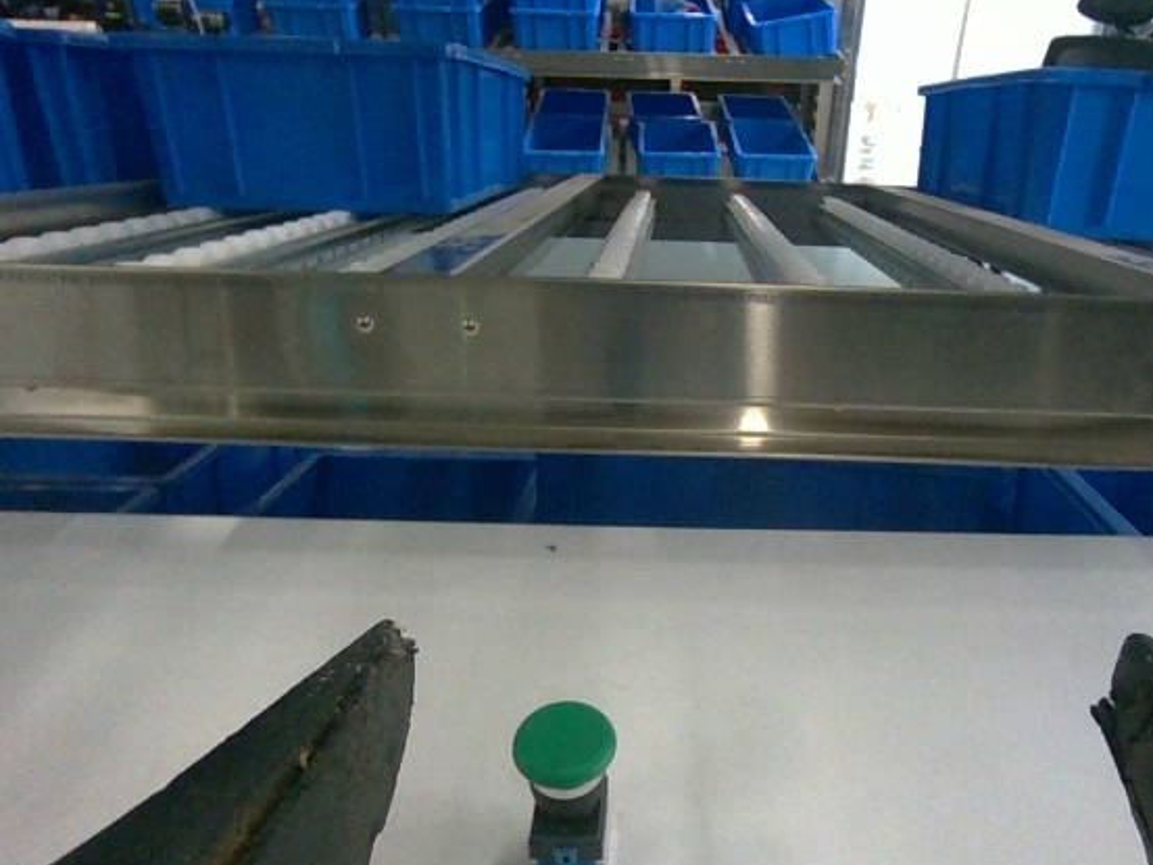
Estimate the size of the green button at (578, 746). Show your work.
Actual size ≈ 3.7 cm
Opposite edges: (513, 746), (616, 746)
Size in pixels = 616 - 513 = 103 px
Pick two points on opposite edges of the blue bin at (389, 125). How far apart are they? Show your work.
Actual size ≈ 43.7 cm
Opposite edges: (149, 120), (522, 129)
Size in pixels = √((522 - 149)² + (129 - 120)²) = 373 px
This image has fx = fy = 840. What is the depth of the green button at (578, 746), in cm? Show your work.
Distance from the camera = focal length · actual size / size in pixels = 840 · 3.7 / 103 = 30.2 cm
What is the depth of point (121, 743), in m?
0.39
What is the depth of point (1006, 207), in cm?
95.5
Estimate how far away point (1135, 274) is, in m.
0.51
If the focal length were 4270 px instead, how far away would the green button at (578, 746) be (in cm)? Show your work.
Distance from the camera = focal length · actual size / size in pixels = 4270 · 3.7 / 103 = 153.4 cm
